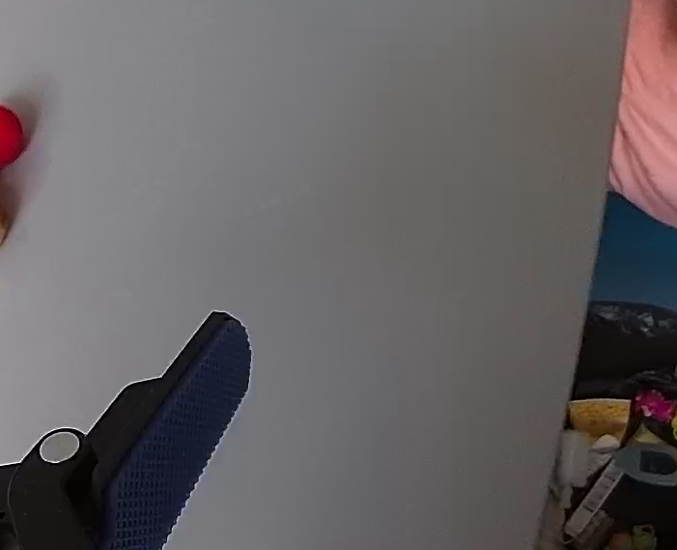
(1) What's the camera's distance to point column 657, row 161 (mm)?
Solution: 731 mm
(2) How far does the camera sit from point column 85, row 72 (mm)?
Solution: 288 mm
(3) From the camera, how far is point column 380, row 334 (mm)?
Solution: 201 mm
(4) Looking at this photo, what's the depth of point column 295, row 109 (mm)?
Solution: 247 mm
